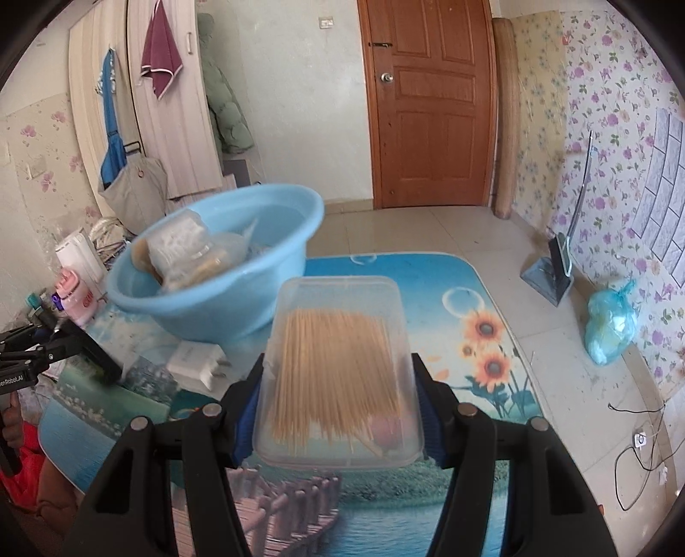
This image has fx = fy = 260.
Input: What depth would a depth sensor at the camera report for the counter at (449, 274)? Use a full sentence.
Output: The camera sees the counter at (449, 274) at a depth of 11.5 inches.
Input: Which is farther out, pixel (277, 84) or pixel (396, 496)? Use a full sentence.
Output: From the camera's viewpoint, the farther of pixel (277, 84) and pixel (396, 496) is pixel (277, 84).
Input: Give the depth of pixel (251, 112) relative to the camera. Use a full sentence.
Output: The camera sees pixel (251, 112) at a depth of 47.0 inches.
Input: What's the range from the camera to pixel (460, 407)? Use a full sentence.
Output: Pixel (460, 407) appears at a camera distance of 2.9 inches.
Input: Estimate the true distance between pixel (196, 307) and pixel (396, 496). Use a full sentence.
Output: The distance of pixel (196, 307) from pixel (396, 496) is about 7.5 inches.
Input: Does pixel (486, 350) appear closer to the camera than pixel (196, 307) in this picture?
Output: No.
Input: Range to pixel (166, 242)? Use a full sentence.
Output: The z-distance from the camera to pixel (166, 242) is 6.8 inches.
